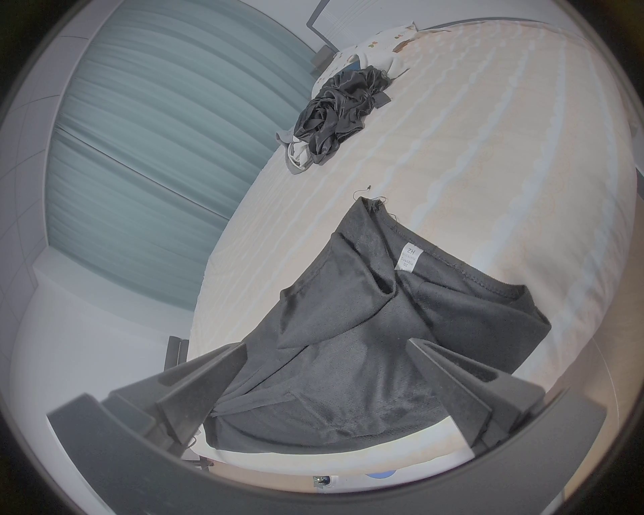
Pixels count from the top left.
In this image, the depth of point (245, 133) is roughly 1189 mm.
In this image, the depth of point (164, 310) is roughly 1855 mm.
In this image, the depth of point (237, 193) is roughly 1492 mm.
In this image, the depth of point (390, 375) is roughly 109 mm.
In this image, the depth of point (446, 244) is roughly 130 mm.
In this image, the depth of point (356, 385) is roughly 123 mm.
